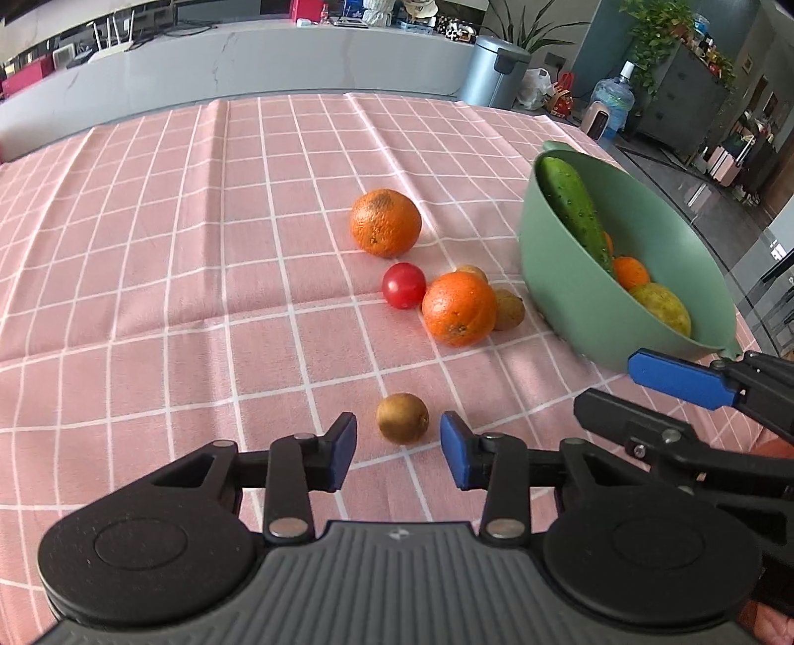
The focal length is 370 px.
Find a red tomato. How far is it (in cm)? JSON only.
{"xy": [403, 286], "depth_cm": 21.6}
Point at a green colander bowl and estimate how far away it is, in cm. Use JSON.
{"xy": [561, 278], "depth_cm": 19.8}
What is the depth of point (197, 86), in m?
1.094
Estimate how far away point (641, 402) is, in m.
0.231
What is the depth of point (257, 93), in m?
1.240
